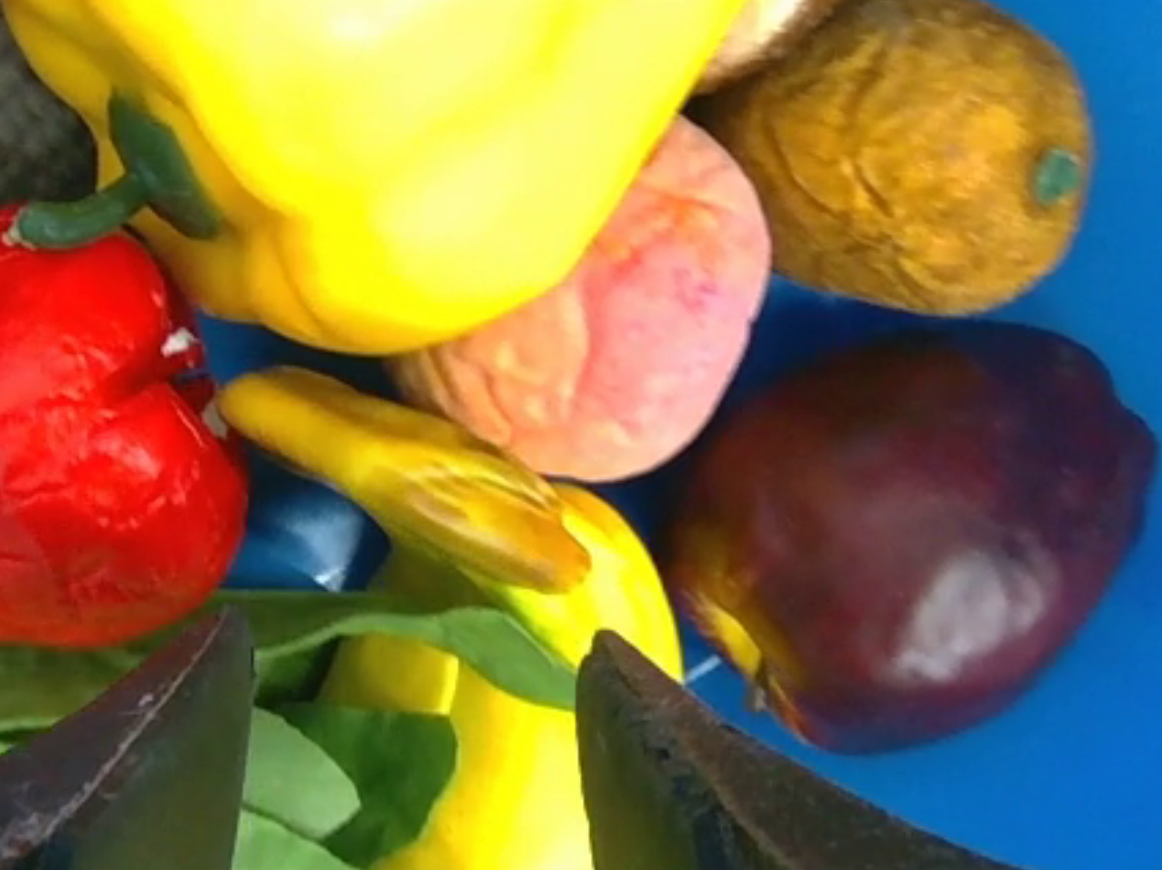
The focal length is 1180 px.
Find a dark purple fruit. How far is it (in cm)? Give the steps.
Position in the image: (912, 525)
Edge pixels: (743, 670), (1092, 356)
Span in the image = √((1092 - 743)² + (670 - 356)²) = 469 px
Physical span ≈ 7.8 cm
Depth = focal length · physical span / span in the image = 1180 · 7.8 / 469 = 19.6 cm
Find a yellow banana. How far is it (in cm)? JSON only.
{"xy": [533, 795], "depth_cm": 19.3}
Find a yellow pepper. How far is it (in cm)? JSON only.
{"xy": [383, 58], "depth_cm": 11.8}
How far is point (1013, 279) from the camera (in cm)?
17.6
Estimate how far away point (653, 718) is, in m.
0.110
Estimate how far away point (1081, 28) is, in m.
0.167
